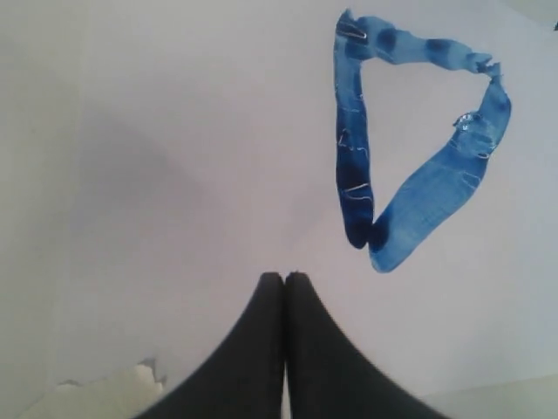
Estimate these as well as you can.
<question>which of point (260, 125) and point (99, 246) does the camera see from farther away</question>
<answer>I'd go with point (260, 125).</answer>
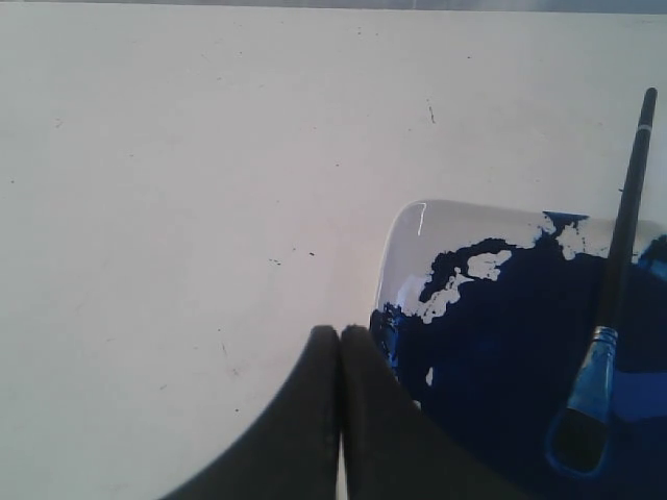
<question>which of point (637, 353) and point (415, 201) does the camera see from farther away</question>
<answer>I'd go with point (415, 201).</answer>
